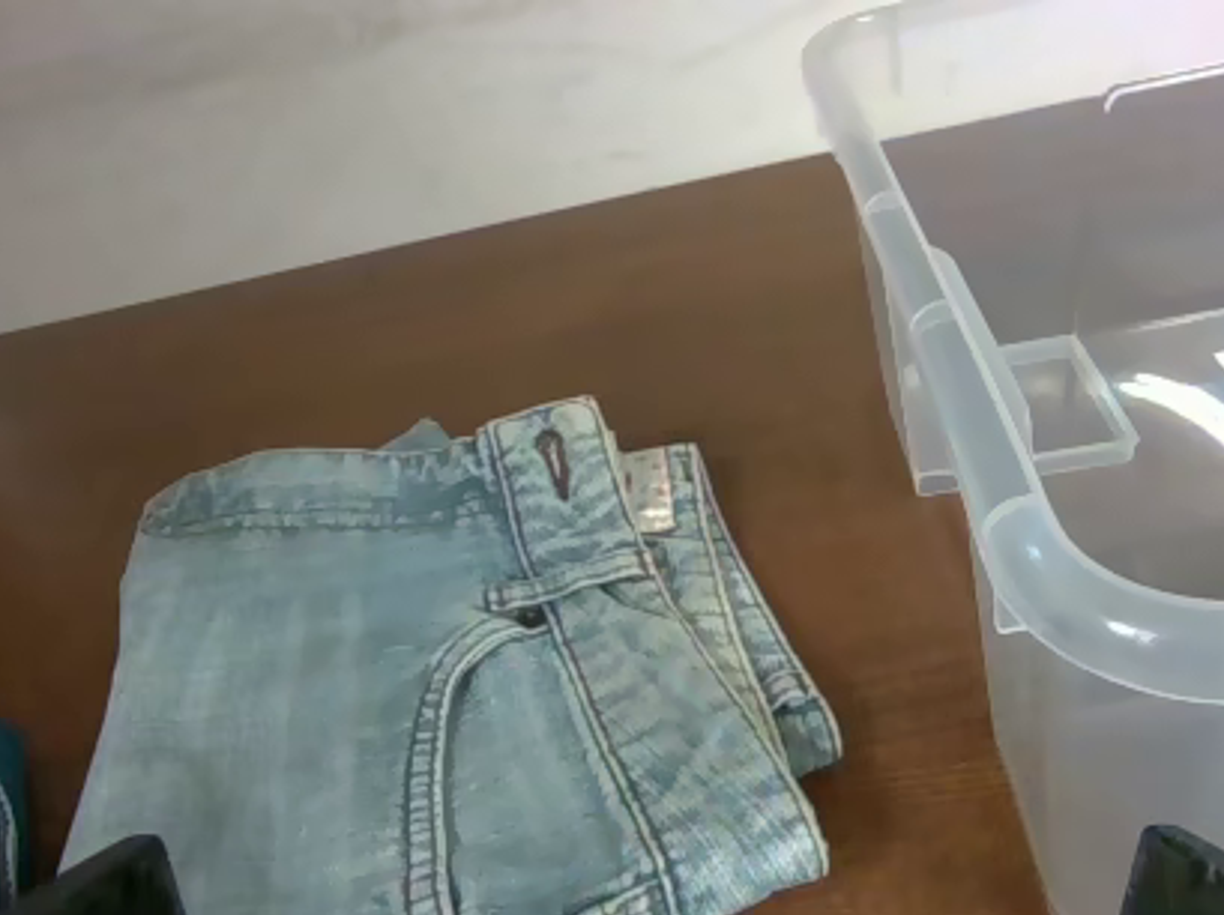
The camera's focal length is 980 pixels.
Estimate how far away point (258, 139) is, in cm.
57.4
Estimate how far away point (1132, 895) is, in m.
0.095
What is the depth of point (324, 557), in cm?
32.5
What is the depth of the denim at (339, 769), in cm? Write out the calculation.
Physical size ~ 20.3 cm
Edge pixels: (80, 814), (809, 690)
Size in the image = sqrt((809 - 80)**2 + (814 - 690)**2) = 739 px
Distance = focal length * physical size / size in the image = 980 * 20.3 / 739 = 26.9 cm
